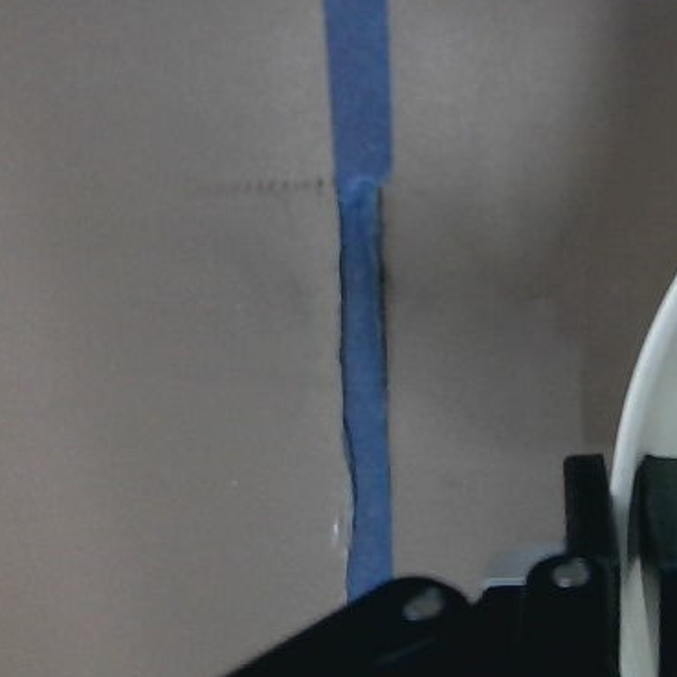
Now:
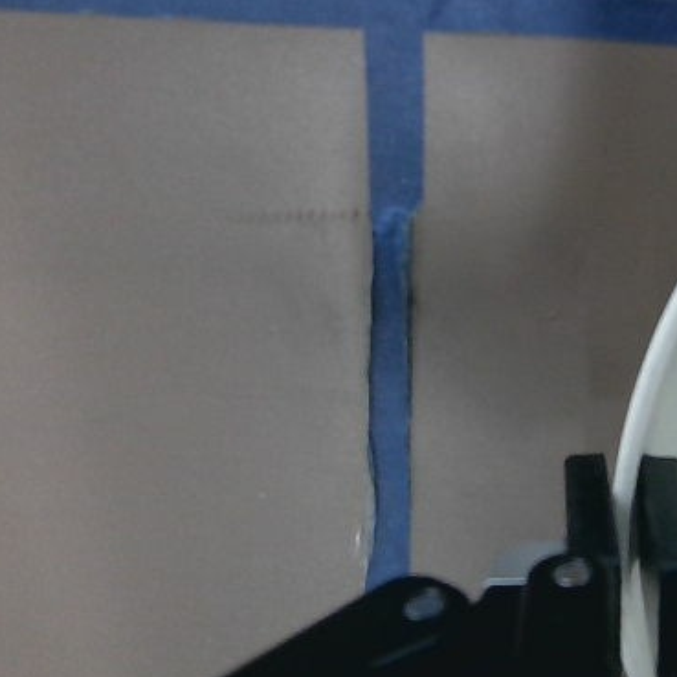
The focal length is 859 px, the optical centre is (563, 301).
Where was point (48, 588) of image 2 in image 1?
[119, 517]
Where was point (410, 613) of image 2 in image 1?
on the gripper
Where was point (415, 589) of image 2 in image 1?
on the gripper
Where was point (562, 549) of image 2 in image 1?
on the gripper
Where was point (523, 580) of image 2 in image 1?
on the gripper
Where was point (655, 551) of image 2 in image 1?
on the gripper
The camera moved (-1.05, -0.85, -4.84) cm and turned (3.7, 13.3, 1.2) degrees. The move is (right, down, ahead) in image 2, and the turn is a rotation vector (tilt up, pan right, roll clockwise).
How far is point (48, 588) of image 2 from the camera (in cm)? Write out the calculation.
In image 1: (119, 517)
Lens distortion: small
With the camera's turn undone = (119, 517) rotated by (-3.7, -13.3, -1.2) degrees = (-182, 634)
Parallax in x = -182 - 48 = -230 px
Pixels from centre = -182 - 563 = -745 px
Depth = (focal length * move right - pixels from centre * move ahead) / parallax = (859 * (-1.05) - (-745) * (-4.84)) / (-230) = (-901.95 - 3605.8) / (-230) = -4507.75 / (-230) = 19.6 cm
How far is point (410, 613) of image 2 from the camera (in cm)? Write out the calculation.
In image 1: it moves with the camera, so can't triangulate
Estimated depth ≈ 10.3 cm
